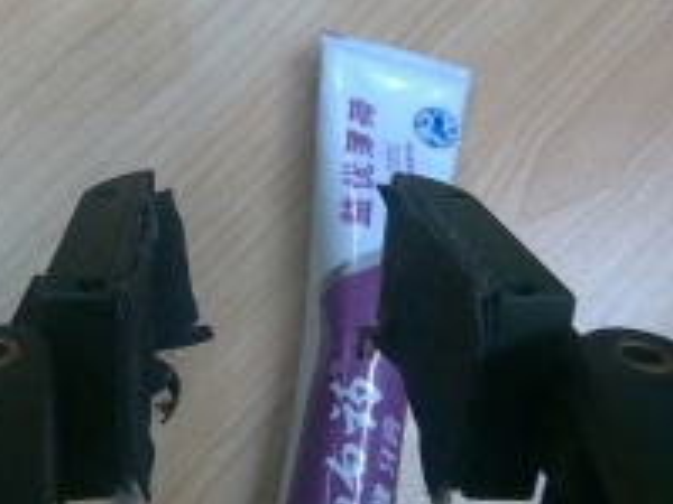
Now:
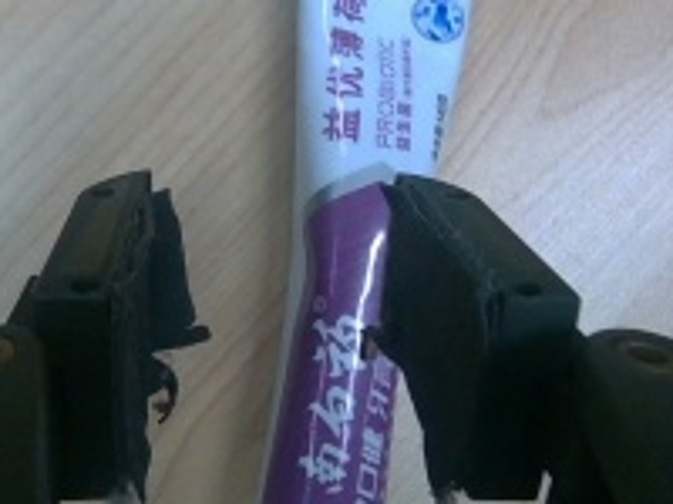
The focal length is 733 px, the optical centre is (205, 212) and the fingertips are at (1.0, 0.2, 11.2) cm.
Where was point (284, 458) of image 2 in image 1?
out of view
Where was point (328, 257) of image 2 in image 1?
[343, 325]
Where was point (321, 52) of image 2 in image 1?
[338, 149]
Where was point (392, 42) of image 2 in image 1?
[397, 144]
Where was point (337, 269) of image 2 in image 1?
[352, 336]
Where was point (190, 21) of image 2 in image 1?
[218, 119]
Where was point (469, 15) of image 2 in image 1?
[461, 127]
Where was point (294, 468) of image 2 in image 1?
out of view
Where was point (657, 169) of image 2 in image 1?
[622, 269]
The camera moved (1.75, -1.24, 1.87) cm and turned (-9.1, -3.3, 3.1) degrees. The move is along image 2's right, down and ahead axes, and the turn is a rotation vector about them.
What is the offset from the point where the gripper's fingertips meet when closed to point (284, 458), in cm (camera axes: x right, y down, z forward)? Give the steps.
In image 1: out of view, so can't triangulate
Estimated depth ≈ 15.6 cm
Right of the camera = (x − centre x) × depth / focal length = (284 − 205) × 15.6 / 733 = 1.7 cm
Down from the camera = (y − centre y) × depth / focal length = (458 − 212) × 15.6 / 733 = 5.2 cm
From the fingertips = (right, down, depth) − fingertips = (1.7, 5.2, 15.6) − (1.0, 0.2, 11.2) = (0.7, 5.0, 4.4) cm
Between the fingers? no
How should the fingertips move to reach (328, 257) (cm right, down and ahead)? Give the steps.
In image 1: (343, 325)
Lens distortion: small
Corrected for the turn = (343, 325) rotated by (9.1, 3.3, -3.1) degrees = (388, 200)
Shift in x = 388 − 328 = 60 px
Pixels from centre = 388 − 205 = 183 px
Depth = (focal length × move right − pixels from centre × move ahead) / shift = (733 × 1.75 − 183 × 1.87) / 60 = (1282.75 − 342.21) / 60 = 940.54 / 60 = 15.7 cm
Right of the camera = (x − centre x) × depth / focal length = (328 − 205) × 15.7 / 733 = 2.6 cm
Down from the camera = (y − centre y) × depth / focal length = (257 − 212) × 15.7 / 733 = 1.0 cm
From the fingertips = (right, down, depth) − fingertips = (2.6, 1.0, 15.7) − (1.0, 0.2, 11.2) = (1.6, 0.8, 4.5) cm
Between the fingers? no
